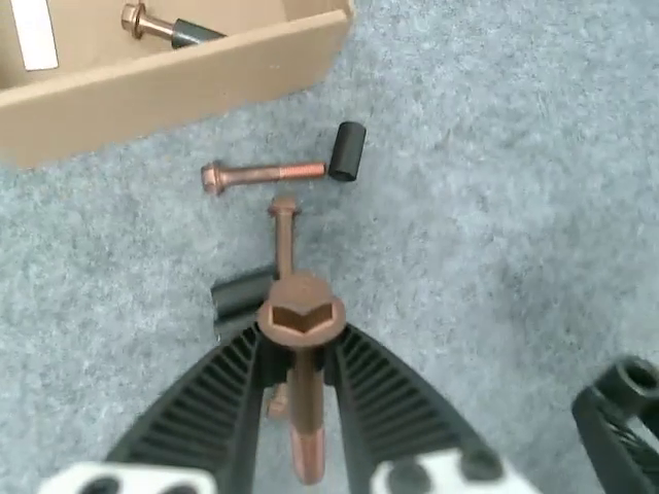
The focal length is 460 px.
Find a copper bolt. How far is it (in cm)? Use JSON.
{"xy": [218, 177], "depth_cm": 26.4}
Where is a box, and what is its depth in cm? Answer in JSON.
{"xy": [117, 87], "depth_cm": 21.9}
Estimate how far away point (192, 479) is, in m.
0.08
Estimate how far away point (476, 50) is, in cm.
34.3
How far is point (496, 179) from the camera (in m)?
0.33
